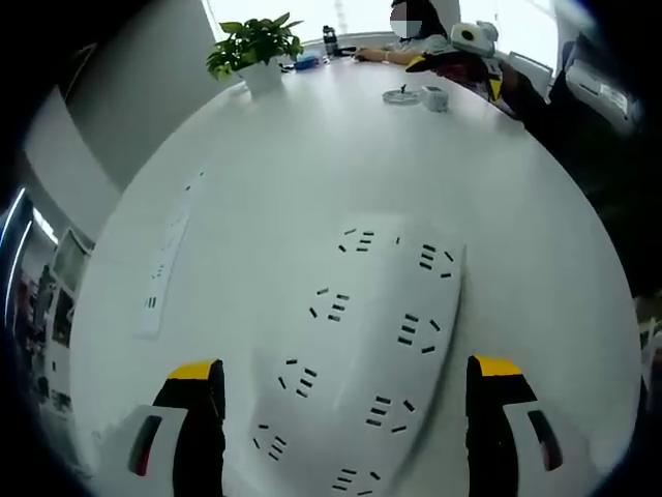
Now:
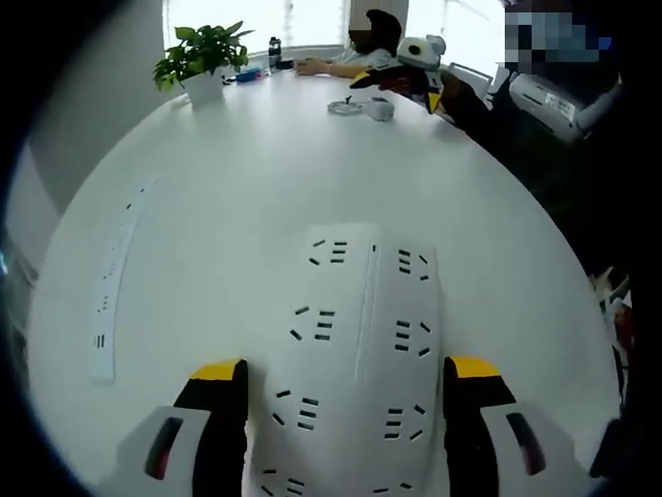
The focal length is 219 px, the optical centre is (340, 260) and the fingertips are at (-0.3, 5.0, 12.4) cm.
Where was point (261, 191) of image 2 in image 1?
[309, 178]
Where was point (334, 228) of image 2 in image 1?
[368, 217]
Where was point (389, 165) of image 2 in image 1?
[437, 157]
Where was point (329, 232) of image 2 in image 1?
[361, 222]
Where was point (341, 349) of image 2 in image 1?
[347, 332]
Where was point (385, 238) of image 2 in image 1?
[410, 232]
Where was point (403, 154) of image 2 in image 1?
[453, 146]
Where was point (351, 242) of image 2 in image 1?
[377, 233]
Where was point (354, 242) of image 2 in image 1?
[380, 234]
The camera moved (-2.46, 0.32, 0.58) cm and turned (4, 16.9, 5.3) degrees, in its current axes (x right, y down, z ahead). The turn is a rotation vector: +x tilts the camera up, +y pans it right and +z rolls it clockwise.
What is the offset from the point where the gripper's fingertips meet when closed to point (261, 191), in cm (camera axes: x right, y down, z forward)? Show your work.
In image 1: (309, 178)
Lens distortion: too large to triangulate
Depth ~ 20.5 cm
Right of the camera ~ -8.1 cm
Down from the camera ~ -7.1 cm
From the fingertips = (right, down, depth) - fingertips = (-8.1, -7.1, 20.5) - (-0.3, 5.0, 12.4) = (-7.8, -12.1, 8.1) cm
Between the fingers? no
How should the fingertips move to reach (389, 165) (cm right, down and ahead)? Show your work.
In image 1: (437, 157)
Lens distortion: too large to triangulate
Depth ~ 23.8 cm
Right of the camera ~ 5.8 cm
Down from the camera ~ -11.4 cm
From the fingertips = (right, down, depth) - fingertips = (5.8, -11.4, 23.8) - (-0.3, 5.0, 12.4) = (6.1, -16.4, 11.4) cm
Between the fingers? no
